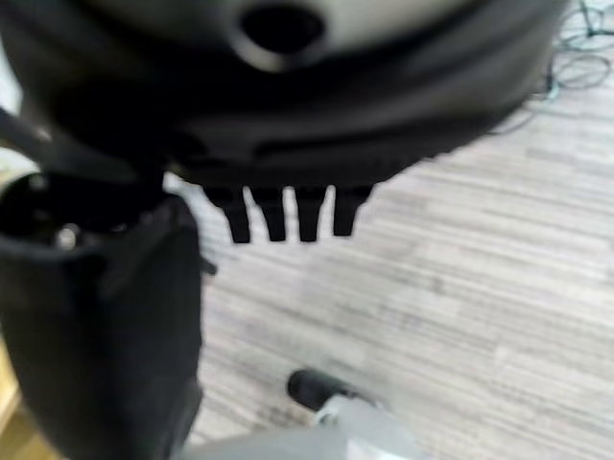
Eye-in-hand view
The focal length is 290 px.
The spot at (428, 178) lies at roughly 0.64 meters from the camera.
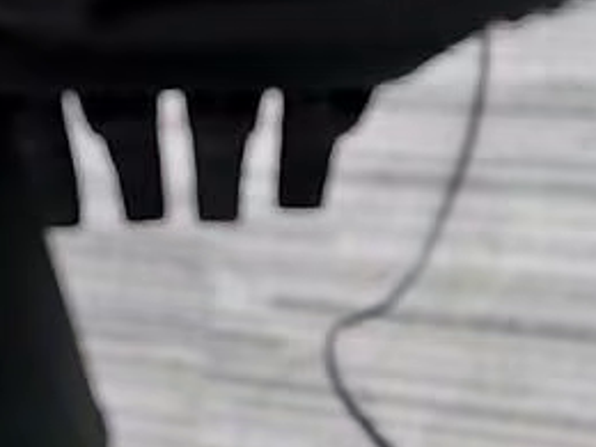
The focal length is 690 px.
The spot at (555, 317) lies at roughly 0.60 meters from the camera.
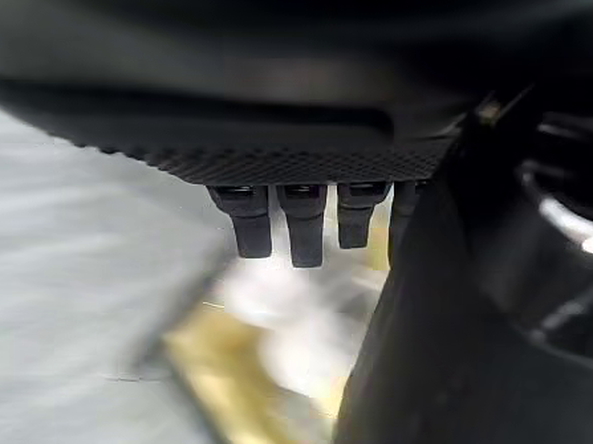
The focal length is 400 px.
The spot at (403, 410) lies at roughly 0.06 meters from the camera.
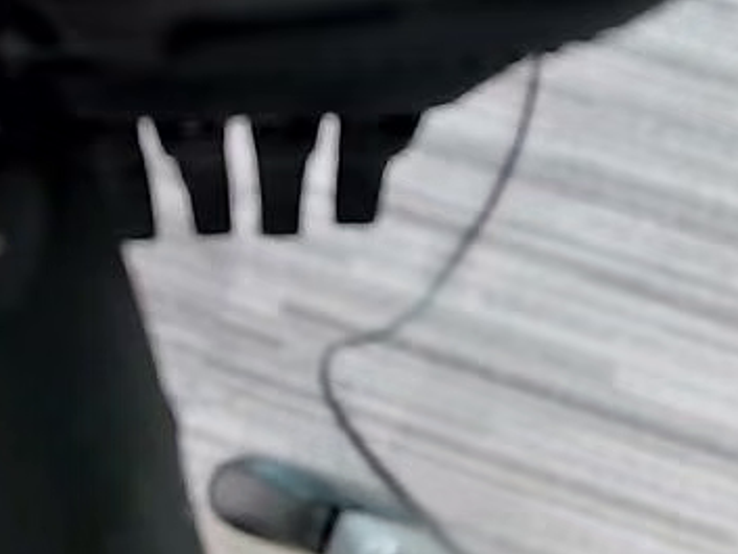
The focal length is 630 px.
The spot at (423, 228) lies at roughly 0.60 meters from the camera.
